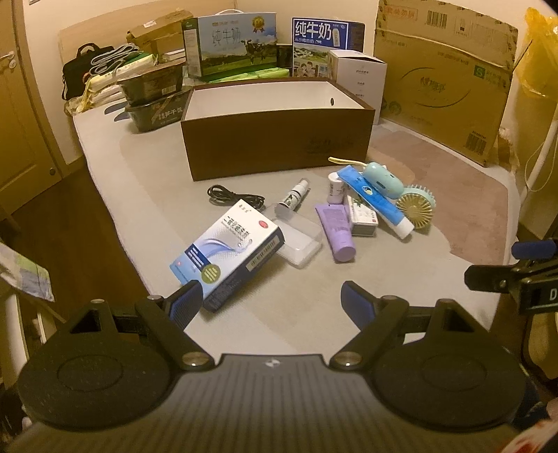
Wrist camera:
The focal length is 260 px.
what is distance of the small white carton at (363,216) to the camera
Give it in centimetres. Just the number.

35.1

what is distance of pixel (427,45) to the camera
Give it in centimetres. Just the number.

46.2

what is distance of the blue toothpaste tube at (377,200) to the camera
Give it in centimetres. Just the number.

36.2

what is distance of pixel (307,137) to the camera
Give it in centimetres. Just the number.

43.7

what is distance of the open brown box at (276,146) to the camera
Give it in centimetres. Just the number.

43.9

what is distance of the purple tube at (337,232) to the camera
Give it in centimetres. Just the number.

33.4

